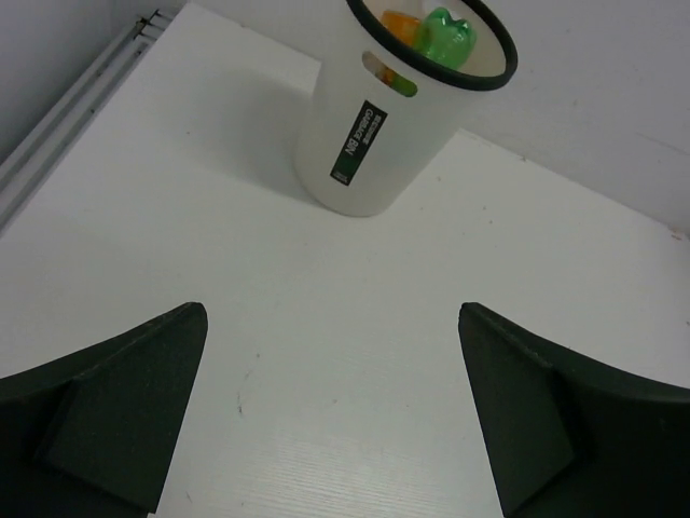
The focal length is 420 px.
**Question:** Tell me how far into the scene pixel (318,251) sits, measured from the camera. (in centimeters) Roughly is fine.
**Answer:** around 52 cm

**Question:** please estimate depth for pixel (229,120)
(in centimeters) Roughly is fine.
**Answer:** around 57 cm

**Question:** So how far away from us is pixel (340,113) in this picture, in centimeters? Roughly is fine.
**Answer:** around 44 cm

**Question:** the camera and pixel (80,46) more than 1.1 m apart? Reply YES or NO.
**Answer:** NO

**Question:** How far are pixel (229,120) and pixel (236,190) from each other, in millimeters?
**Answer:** around 120 mm

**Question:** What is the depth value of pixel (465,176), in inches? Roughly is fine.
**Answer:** around 28 in

